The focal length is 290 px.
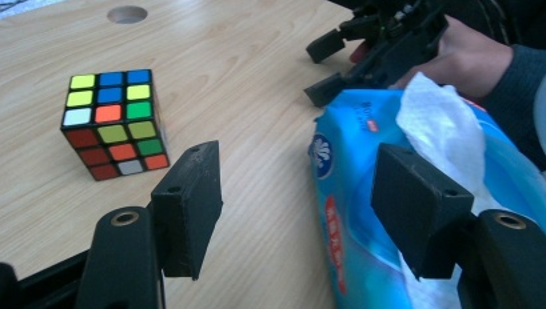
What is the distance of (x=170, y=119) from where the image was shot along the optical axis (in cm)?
26.6

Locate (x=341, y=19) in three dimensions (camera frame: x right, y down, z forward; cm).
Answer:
(10.0, -20.0, 42.6)

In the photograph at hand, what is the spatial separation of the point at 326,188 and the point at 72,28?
1.174 feet

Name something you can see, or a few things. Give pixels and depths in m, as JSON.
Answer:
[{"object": "scrambled colour cube", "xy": [111, 125], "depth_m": 0.184}, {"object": "white wipe", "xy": [441, 125], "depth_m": 0.166}]

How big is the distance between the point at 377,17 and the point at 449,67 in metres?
0.081

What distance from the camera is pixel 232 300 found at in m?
0.176

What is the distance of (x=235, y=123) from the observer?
0.271 m

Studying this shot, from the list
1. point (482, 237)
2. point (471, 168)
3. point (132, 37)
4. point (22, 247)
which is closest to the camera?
point (482, 237)

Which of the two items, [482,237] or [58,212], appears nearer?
[482,237]

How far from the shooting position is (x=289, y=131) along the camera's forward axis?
272 mm

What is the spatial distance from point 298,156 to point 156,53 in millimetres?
207

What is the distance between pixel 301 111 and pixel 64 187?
210mm

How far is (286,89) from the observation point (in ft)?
1.017

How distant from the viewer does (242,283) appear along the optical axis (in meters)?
0.184

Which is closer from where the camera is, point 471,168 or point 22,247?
point 471,168

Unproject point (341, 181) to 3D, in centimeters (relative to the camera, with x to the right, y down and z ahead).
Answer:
(4.2, 1.7, 17.8)

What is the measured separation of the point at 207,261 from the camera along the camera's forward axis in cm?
19.0

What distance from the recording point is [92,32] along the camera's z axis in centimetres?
34.1
